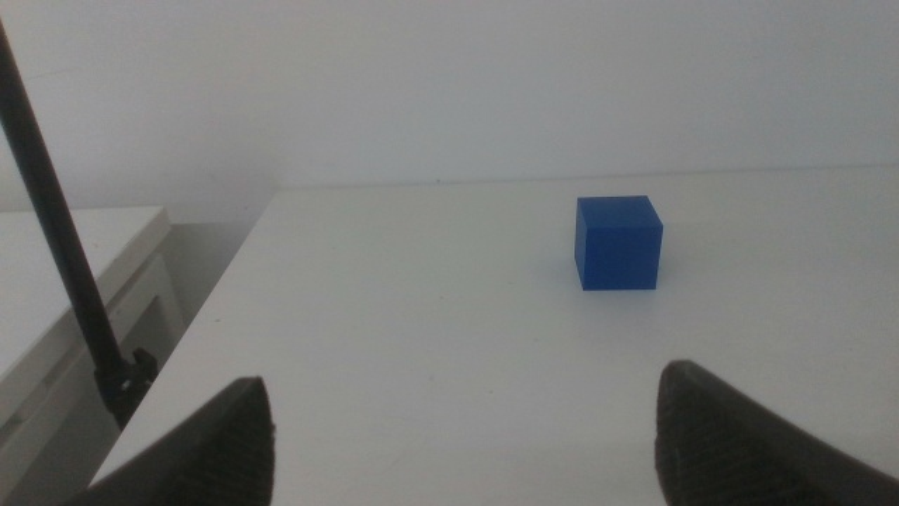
my fingertips and the thin dark rod at (63, 241): how far apart?
It measures 39.6 cm.
How far the fingers are from the blue cube at (617, 242)?
Looks like 34.5 cm.
